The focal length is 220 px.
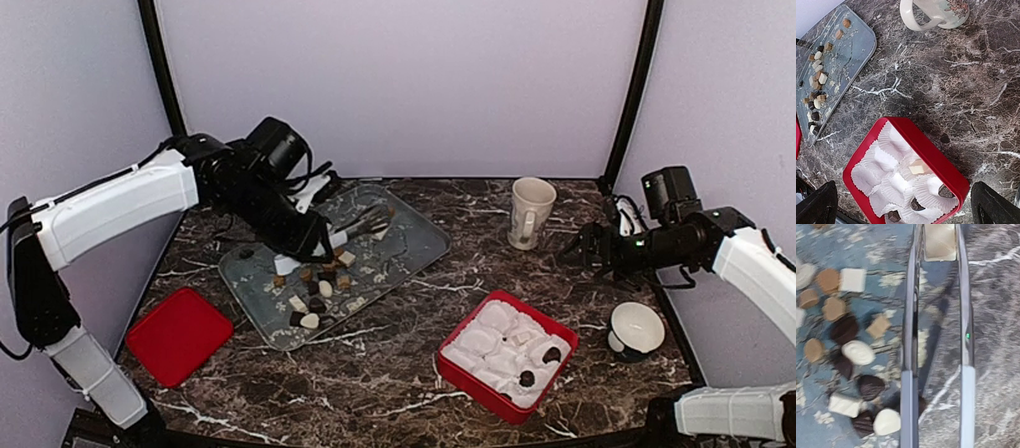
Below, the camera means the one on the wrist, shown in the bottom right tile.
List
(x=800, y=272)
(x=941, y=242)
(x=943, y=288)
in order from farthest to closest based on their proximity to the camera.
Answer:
1. (x=943, y=288)
2. (x=800, y=272)
3. (x=941, y=242)

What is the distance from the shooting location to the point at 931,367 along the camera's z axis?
0.251 m

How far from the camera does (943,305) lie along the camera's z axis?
270 mm

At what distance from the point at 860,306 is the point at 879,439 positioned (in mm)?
165

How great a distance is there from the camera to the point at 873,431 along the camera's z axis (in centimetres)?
23.7

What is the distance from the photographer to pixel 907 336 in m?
0.074

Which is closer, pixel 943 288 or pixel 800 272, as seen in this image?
pixel 800 272

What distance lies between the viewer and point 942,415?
0.878 ft

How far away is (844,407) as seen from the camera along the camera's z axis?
0.235 m

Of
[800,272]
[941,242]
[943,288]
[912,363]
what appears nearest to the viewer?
[912,363]

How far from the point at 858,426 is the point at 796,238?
0.254 metres

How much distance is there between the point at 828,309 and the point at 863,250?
89 mm

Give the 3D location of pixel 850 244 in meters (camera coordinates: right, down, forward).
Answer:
(-0.076, -0.117, 0.261)

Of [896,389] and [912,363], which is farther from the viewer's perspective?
[896,389]

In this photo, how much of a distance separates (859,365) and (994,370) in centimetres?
17.7

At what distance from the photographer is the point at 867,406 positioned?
252 millimetres

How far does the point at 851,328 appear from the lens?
234mm

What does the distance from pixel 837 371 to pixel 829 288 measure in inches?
3.82

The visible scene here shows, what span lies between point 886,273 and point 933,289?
0.202 feet

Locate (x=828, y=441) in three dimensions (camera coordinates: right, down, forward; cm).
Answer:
(-10.3, 13.1, 24.5)

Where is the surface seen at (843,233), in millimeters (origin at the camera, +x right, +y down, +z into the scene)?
(-87, -134, 261)

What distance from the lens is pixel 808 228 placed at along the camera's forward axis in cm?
25.6

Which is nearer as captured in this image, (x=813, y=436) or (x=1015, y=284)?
(x=813, y=436)
